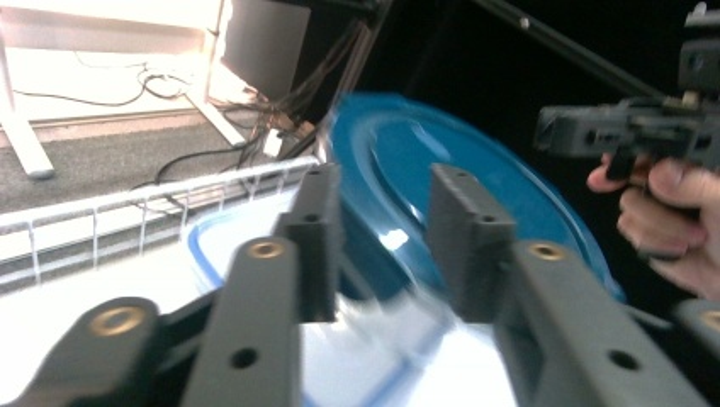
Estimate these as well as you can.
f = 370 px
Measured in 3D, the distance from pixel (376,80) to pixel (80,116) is 122 cm.
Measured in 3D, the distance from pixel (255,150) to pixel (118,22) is 73 cm.
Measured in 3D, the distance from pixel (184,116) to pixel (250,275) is 196 cm.
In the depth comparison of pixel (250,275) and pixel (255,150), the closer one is pixel (250,275).
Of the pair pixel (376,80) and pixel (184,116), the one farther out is pixel (184,116).
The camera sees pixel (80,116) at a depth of 150 cm.
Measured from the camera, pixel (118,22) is 145 cm away.
